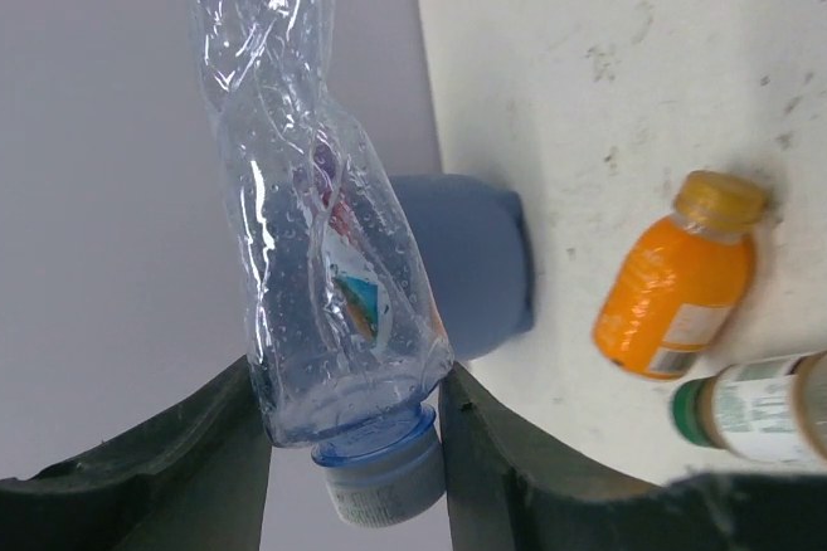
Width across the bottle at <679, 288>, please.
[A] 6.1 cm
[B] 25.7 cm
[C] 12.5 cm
[A]
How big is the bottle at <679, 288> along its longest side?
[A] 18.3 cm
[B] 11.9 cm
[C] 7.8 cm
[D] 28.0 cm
[B]
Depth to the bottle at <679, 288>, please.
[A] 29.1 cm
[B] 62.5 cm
[A]
